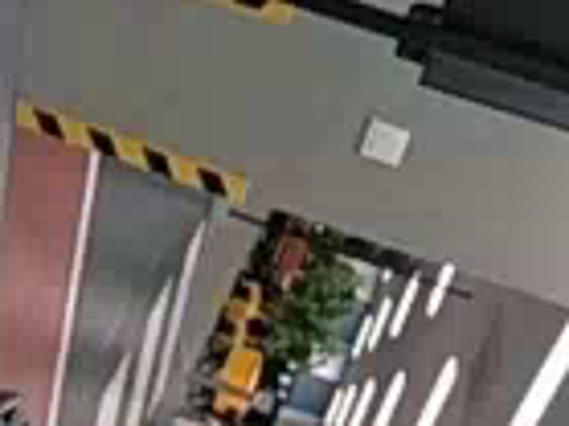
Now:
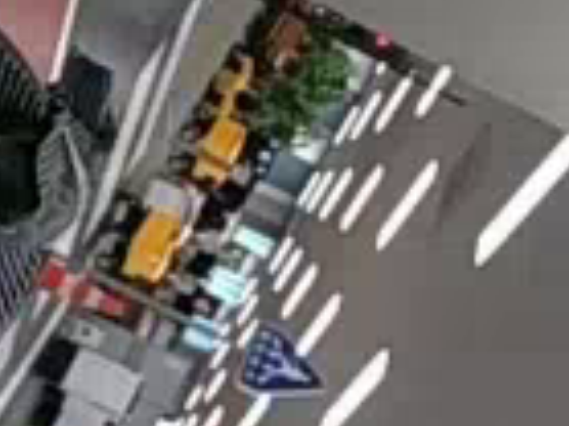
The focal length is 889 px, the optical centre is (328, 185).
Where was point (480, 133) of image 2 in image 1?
[493, 323]
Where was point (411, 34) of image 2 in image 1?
[402, 236]
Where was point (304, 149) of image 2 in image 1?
[323, 367]
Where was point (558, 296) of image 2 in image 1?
out of view
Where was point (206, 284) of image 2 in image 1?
out of view
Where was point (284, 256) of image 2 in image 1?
out of view
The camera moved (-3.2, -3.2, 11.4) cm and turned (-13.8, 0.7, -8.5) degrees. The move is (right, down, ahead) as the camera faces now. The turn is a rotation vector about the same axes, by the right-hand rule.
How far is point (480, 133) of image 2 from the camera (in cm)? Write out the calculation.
Same point in image 1: (493, 323)
Lens distortion: small
With the camera's turn undone = (493, 323) rotated by (13.8, -0.7, 8.5) degrees = (474, 130)
Parallax in x = 474 − 480 = -6 px, too small to triangulate
Depth by eye ≈ 712.1 cm
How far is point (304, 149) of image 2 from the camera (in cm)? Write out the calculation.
Same point in image 1: (323, 367)
Lens distortion: small
With the camera's turn undone = (323, 367) rotated by (13.8, -0.7, 8.5) degrees = (302, 148)
Parallax in x = 302 − 304 = -2 px, too small to triangulate
Depth by eye ≈ 1133.3 cm
